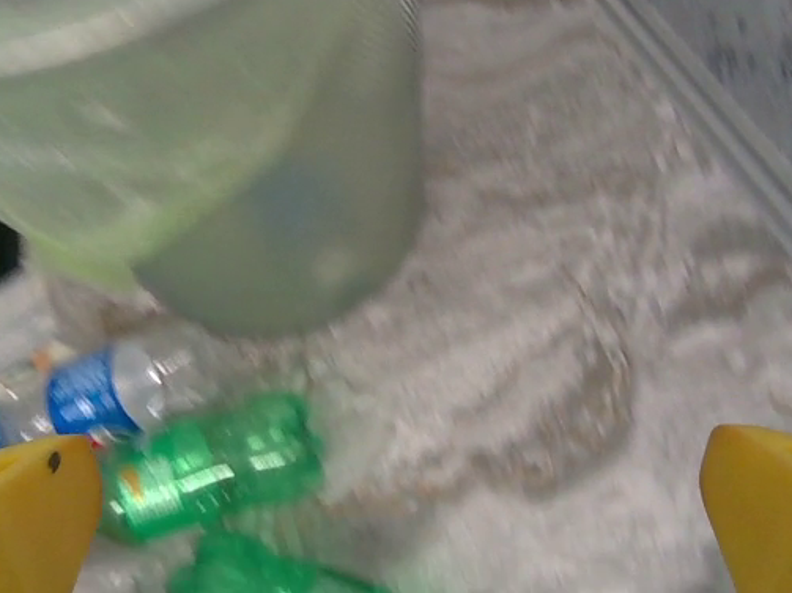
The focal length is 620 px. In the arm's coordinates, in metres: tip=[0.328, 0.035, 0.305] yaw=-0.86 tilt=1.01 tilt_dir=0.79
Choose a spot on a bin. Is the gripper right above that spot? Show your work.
Bin: at (203, 87)
Spot straight below the gripper: (473, 571)
Gap right in the picture ≈ -0.060 m
Gap up in the picture ≈ 0.113 m
Picture right, in the arm's axes = (cos(yaw), sin(yaw)) = (cos(-0.86), sin(-0.86)) = (0.652, -0.758)
Picture up, in the arm's axes = (-sin(yaw), cos(yaw)) = (0.758, 0.652)
Move = gap right · picture right + gap up · picture up = -0.060 · (0.652, -0.758) + 0.113 · (0.758, 0.652) = (0.047, 0.119) m
Target = tip + move = (0.328, 0.035) + (0.047, 0.119) = (0.375, 0.154) m
Distance to move = √(0.047² + 0.119²) = 0.128 m
Lined up (within 0.02 m)? 0.128 ≥ 0.02, so no
